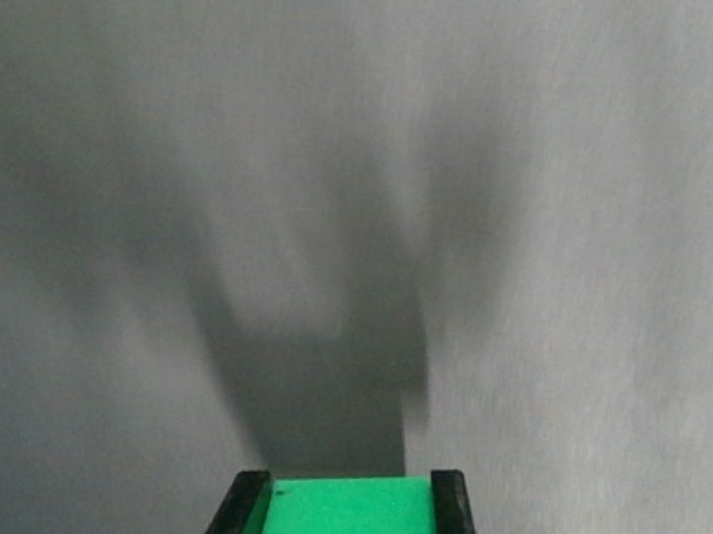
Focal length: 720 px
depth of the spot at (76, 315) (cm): 17.6
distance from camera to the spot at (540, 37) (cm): 14.7
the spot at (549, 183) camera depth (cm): 15.6
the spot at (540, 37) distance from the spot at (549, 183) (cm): 3.1
